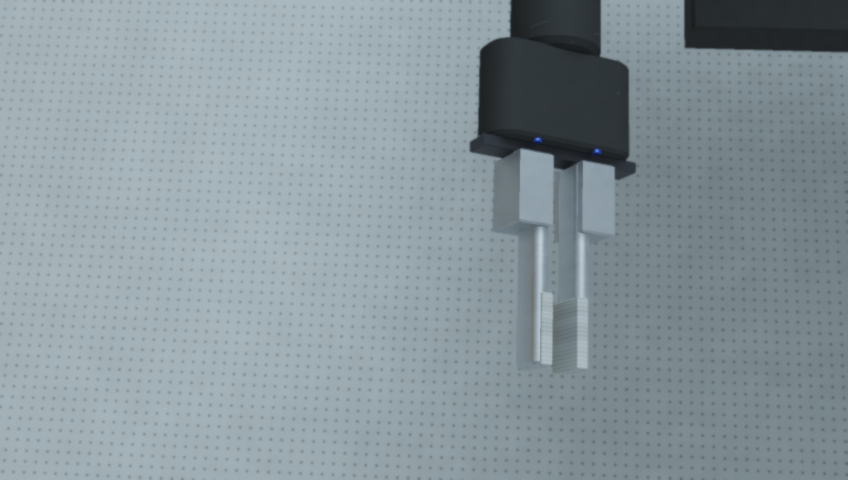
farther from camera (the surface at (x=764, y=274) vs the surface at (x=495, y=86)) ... surface at (x=764, y=274)
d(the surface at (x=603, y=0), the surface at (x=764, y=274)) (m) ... 0.35
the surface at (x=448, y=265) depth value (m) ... 1.34
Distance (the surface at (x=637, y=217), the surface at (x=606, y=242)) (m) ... 0.04
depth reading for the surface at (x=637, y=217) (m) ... 1.35
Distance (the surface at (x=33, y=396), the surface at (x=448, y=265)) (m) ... 0.45
